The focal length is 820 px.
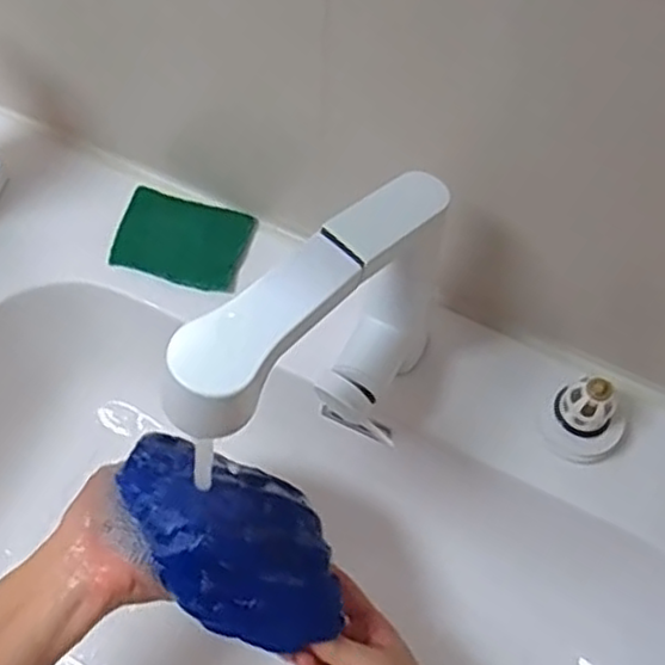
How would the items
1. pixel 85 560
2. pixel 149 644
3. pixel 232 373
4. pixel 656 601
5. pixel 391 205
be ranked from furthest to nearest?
pixel 149 644
pixel 656 601
pixel 85 560
pixel 391 205
pixel 232 373

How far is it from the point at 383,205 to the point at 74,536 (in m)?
0.27

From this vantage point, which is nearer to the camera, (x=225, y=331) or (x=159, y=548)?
(x=225, y=331)

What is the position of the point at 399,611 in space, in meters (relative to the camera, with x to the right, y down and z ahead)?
(0.054, 0.226, 0.665)

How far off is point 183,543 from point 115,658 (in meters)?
0.21

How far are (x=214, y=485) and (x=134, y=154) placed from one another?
0.32 metres

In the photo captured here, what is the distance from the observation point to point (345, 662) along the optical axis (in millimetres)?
525

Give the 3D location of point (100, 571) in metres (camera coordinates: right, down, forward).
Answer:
(-0.134, 0.139, 0.475)

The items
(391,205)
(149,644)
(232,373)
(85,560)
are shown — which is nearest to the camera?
(232,373)

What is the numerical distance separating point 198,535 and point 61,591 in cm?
8.2

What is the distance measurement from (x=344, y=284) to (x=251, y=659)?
0.37 m

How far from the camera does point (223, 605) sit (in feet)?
1.58

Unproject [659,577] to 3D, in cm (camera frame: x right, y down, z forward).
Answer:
(22.7, 17.0, 57.2)

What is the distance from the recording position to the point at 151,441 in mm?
516

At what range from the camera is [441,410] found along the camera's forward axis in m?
0.59

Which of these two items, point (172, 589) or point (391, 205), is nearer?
point (391, 205)

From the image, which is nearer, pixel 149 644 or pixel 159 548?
pixel 159 548

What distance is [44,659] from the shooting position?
1.459 ft

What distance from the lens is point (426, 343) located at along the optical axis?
601 mm

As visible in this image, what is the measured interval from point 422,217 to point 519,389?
21.8 cm

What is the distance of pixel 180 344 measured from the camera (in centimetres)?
36.3

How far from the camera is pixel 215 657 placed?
0.64 m

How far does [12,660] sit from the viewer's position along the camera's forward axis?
43.4 centimetres
